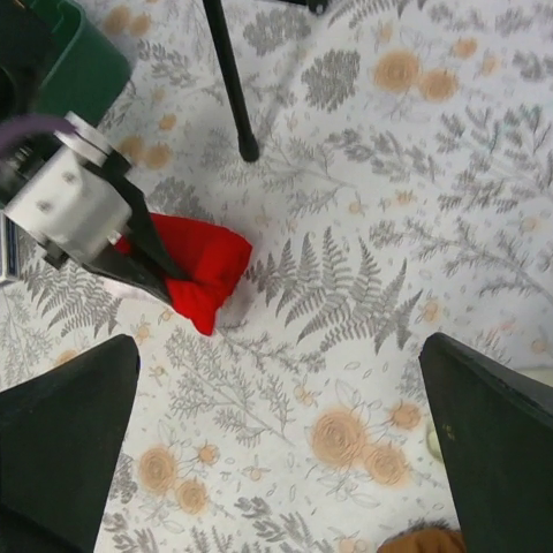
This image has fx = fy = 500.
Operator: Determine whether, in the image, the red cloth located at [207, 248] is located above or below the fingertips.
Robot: Above.
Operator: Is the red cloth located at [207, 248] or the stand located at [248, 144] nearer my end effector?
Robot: The red cloth.
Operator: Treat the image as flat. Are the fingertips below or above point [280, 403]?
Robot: Above.
